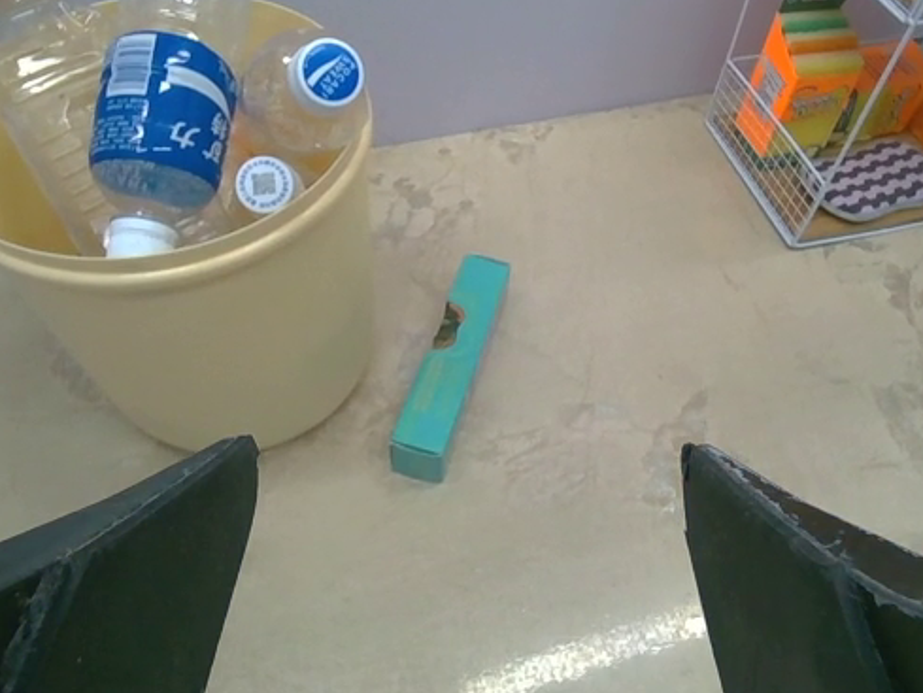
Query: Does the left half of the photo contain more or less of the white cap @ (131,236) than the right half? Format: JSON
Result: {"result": "more"}
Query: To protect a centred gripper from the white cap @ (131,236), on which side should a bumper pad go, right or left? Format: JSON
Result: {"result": "left"}
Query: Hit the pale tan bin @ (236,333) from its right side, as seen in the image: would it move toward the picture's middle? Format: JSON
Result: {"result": "no"}
